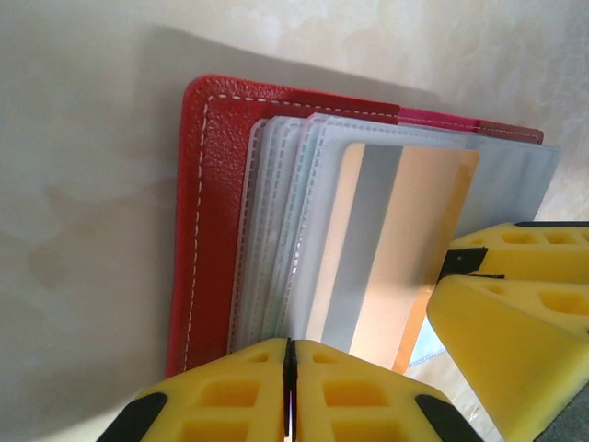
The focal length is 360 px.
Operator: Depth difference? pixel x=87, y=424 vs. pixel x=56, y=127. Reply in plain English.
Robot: Something like 2.2 centimeters.
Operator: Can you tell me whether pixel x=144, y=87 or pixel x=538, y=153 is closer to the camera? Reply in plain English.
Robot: Pixel x=144, y=87 is closest.
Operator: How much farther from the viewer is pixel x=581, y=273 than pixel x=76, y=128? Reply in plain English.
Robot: 4.9 centimeters, approximately.
